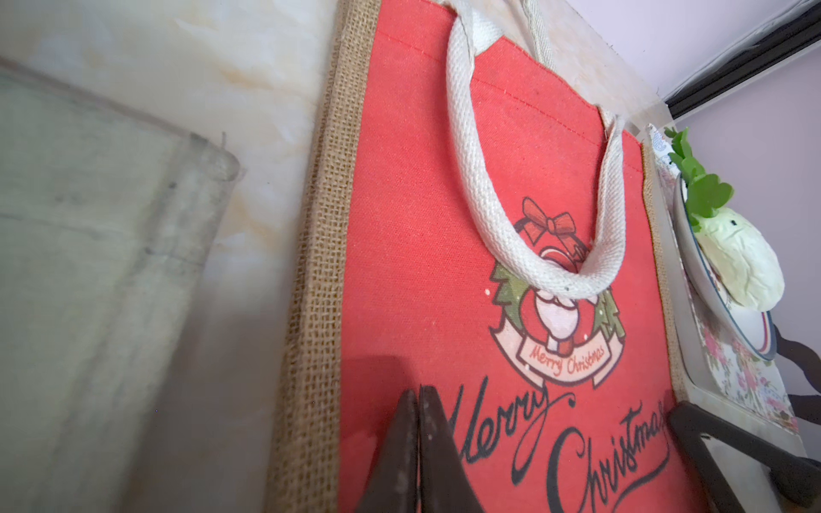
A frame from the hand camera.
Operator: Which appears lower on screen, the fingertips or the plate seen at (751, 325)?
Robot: In the picture, the fingertips appear lower than the plate seen at (751, 325).
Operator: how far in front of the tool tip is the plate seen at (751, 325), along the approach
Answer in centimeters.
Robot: It's 18.9 centimeters.
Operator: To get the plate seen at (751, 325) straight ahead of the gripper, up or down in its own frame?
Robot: It's down in the gripper's frame.
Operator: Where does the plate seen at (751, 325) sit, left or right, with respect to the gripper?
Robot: The plate seen at (751, 325)? right.
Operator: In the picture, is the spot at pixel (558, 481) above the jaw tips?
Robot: No.
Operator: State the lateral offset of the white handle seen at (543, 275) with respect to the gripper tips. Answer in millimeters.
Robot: 61 millimeters to the right, more or less.
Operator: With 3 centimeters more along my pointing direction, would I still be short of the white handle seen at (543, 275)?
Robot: yes
